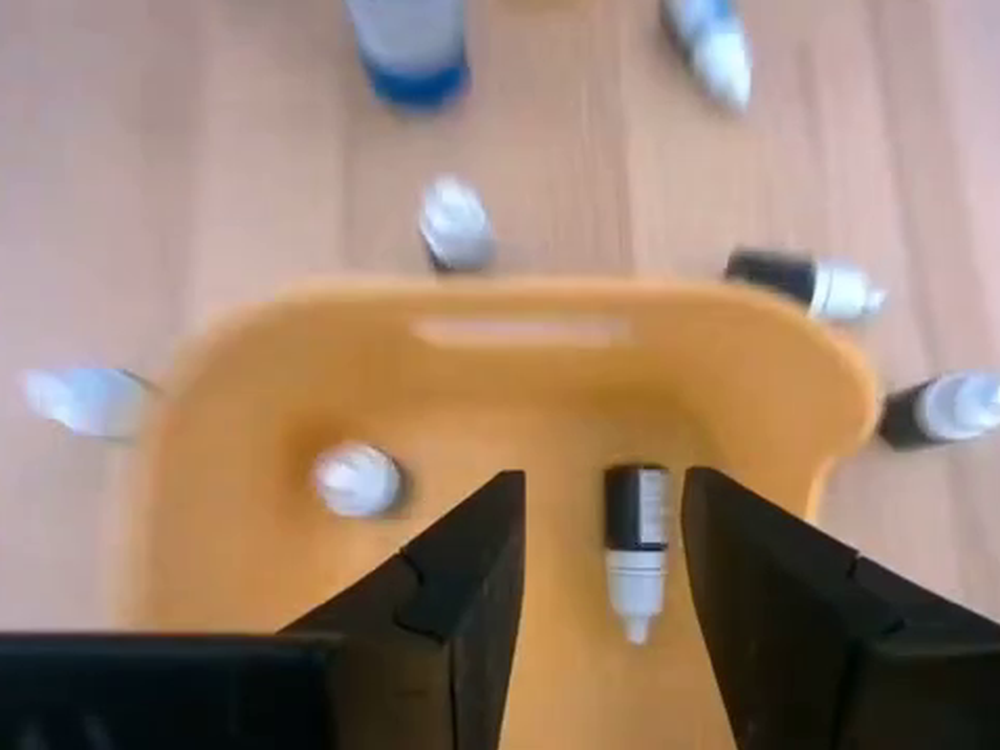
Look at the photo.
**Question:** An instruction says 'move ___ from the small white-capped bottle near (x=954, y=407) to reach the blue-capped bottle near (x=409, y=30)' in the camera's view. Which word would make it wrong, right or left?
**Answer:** Right.

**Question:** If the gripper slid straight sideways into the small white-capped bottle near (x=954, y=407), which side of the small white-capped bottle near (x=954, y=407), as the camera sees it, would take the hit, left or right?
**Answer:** Left.

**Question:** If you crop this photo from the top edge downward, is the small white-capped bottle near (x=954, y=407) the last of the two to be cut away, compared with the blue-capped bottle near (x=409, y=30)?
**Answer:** Yes.

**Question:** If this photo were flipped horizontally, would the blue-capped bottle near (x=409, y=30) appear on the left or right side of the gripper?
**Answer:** Right.

